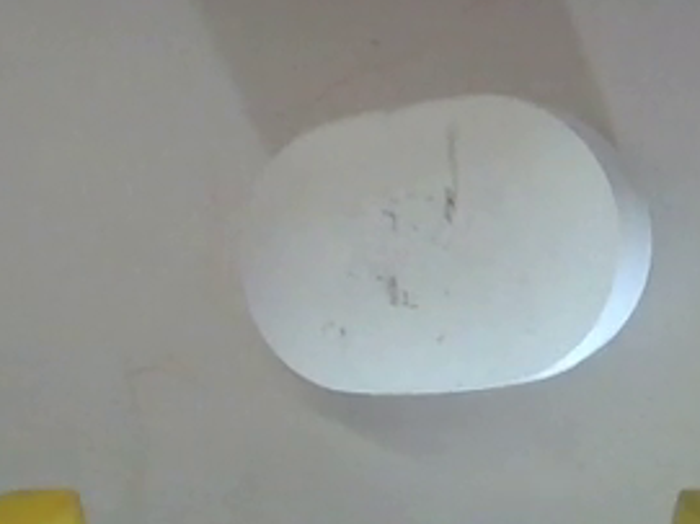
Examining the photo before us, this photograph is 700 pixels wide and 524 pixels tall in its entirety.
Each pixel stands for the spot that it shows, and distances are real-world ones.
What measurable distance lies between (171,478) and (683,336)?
0.326 feet

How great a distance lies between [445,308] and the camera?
14.3cm

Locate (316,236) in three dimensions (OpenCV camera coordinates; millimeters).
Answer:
(-5, -4, 153)

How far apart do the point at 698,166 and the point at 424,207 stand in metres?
0.04

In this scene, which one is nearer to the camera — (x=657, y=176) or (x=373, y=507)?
(x=657, y=176)

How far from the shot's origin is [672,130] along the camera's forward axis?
0.483 feet

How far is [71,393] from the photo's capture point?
20.9cm

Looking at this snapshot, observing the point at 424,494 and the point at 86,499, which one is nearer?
the point at 424,494

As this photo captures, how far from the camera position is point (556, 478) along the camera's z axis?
0.16 metres

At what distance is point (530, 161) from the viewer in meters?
0.14

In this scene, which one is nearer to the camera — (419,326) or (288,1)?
(419,326)

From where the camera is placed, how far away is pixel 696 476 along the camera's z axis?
14.6 centimetres

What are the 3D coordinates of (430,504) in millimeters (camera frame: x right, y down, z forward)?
(13, 39, 168)

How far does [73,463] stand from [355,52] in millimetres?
101

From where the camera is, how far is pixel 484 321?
14.1cm

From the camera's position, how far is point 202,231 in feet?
0.63

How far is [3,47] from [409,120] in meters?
0.12

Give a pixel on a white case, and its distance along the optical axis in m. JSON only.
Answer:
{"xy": [442, 246], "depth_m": 0.142}
